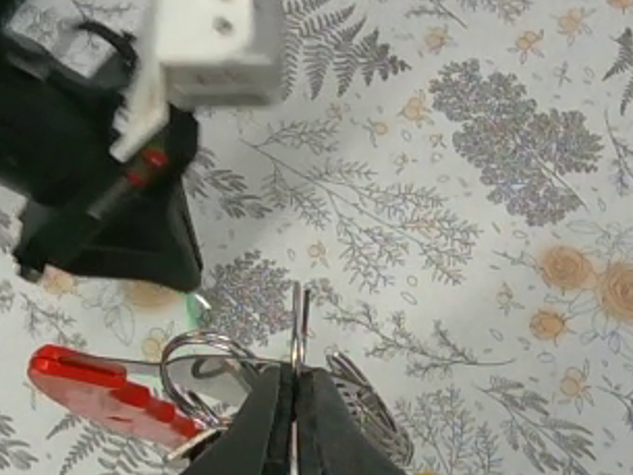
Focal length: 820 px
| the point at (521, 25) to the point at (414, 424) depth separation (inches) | 4.4 |
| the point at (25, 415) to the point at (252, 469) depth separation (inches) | 14.5 |
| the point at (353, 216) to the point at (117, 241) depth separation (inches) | 5.5 |
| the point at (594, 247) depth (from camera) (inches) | 19.9 |
